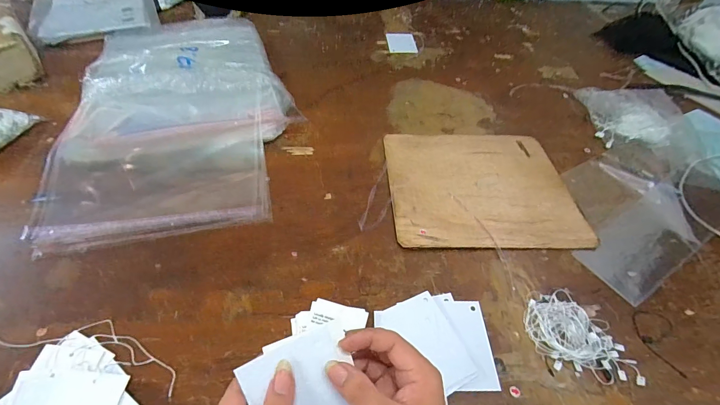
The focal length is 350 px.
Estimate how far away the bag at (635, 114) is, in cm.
70.6
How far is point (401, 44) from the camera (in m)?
0.89
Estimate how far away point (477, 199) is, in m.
0.56
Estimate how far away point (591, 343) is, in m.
0.38
